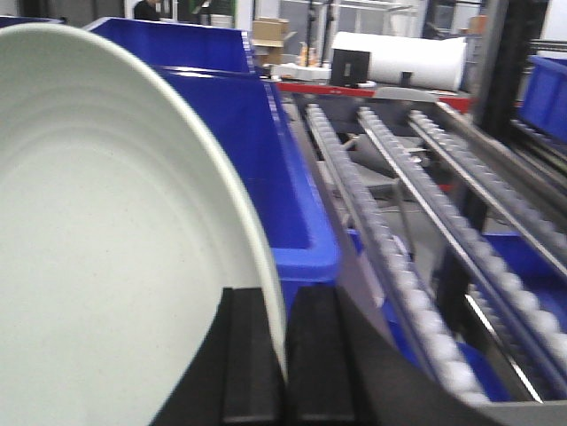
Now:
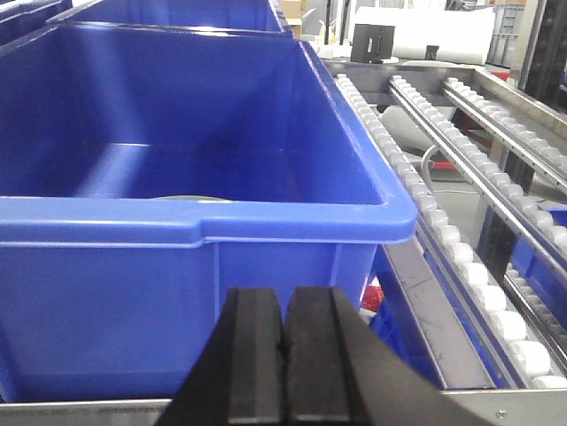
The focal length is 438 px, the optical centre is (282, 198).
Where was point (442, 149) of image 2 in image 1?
[401, 179]
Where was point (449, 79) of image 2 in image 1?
[413, 111]
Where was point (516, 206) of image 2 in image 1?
[461, 236]
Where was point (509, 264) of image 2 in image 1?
[472, 285]
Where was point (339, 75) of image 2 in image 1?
[311, 105]
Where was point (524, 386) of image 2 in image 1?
hidden
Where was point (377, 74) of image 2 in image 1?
[347, 104]
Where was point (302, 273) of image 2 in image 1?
hidden
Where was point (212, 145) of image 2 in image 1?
hidden
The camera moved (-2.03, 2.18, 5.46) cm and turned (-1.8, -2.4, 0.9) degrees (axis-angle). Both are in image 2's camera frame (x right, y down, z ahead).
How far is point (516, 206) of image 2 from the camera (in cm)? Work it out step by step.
In image 1: (461, 236)
Lens distortion: small
With the camera's turn undone = (461, 236) rotated by (1.8, 2.4, -0.9) degrees = (483, 220)
Disparity in x = 483 − 516 = -33 px
Pixels from centre = 483 − 282 = 201 px
Depth = (focal length × move right − pixels from centre × move ahead) / disparity = (438 × (-2.03) − 201 × 5.46) / (-33) = (-889.14 − 1097.46) / (-33) = -1986.6 / (-33) = 60.2 cm
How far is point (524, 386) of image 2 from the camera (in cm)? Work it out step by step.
In image 1: hidden, so can't triangulate
Depth ≈ 35.5 cm
